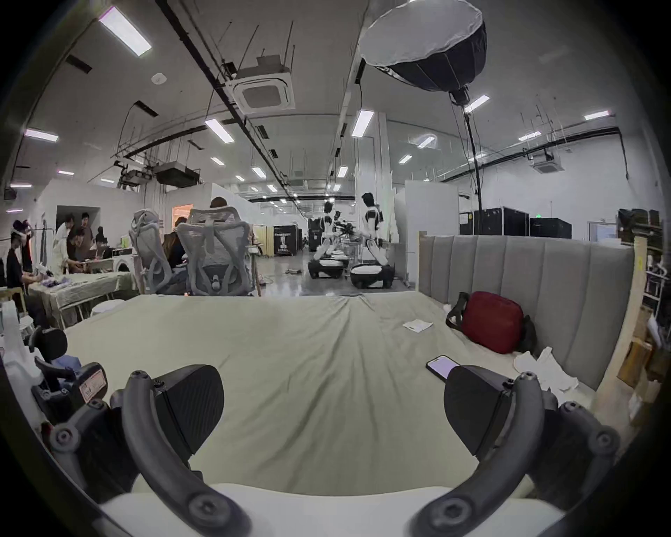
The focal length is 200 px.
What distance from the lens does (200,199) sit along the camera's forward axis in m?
5.331

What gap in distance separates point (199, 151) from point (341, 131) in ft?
16.501

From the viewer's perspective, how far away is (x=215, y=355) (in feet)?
1.591

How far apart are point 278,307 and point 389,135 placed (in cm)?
691.8

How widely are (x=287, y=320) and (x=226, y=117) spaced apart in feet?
17.171

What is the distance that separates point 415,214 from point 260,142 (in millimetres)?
5306

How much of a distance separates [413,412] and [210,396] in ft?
1.285

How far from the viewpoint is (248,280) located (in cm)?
144.7

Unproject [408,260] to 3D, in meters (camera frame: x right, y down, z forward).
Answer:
(1.186, -0.133, 3.105)

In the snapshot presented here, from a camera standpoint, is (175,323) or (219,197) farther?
(219,197)

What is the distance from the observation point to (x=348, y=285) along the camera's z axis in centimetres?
331.6

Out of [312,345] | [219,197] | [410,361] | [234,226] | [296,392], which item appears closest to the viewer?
[296,392]

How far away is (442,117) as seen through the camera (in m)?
4.455

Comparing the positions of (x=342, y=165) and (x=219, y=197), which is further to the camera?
(x=342, y=165)

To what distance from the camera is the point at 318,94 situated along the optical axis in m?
3.842

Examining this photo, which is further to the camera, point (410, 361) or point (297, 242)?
point (297, 242)

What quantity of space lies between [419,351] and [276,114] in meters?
6.883

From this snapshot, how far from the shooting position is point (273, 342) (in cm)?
60.0

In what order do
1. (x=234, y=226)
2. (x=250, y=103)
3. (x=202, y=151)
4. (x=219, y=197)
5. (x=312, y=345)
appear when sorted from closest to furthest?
1. (x=312, y=345)
2. (x=234, y=226)
3. (x=219, y=197)
4. (x=250, y=103)
5. (x=202, y=151)

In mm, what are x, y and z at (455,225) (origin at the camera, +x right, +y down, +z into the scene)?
(2015, -733, 2920)

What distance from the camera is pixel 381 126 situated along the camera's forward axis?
5.213m

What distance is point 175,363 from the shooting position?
402 mm

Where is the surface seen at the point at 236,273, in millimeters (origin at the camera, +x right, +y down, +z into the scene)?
(-728, 35, 1347)
